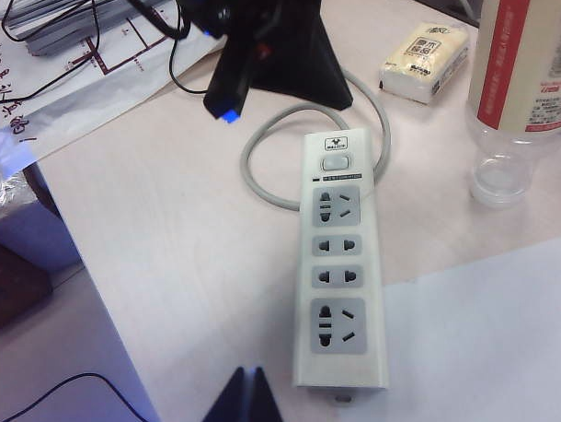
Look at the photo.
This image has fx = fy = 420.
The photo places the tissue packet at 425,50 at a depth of 38.9cm.
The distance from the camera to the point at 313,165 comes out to 33.0cm.
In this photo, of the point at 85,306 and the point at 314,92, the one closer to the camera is the point at 314,92.
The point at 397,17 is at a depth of 47.2cm.
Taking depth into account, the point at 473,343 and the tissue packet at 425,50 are 26.3cm apart.
